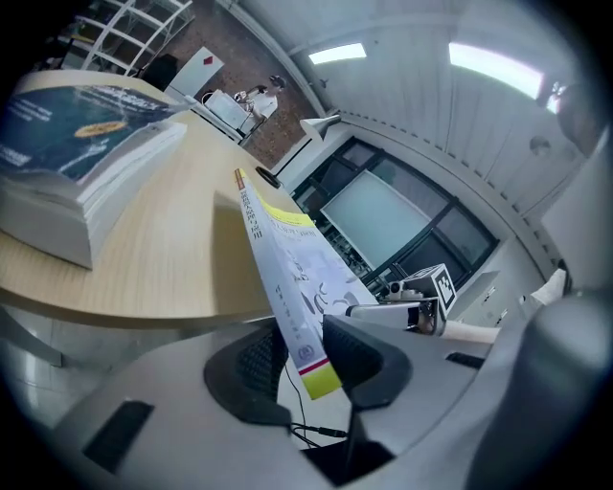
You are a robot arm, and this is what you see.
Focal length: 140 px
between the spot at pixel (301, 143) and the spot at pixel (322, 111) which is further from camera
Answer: spot at pixel (301, 143)
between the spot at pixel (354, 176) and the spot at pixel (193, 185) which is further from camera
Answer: spot at pixel (354, 176)
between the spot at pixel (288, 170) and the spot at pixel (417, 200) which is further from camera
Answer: spot at pixel (288, 170)
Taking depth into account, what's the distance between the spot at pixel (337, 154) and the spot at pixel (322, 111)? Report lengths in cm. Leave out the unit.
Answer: 124
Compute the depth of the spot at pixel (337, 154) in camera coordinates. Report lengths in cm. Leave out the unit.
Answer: 302
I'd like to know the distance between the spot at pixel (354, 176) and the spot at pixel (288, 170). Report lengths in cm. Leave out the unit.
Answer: 164
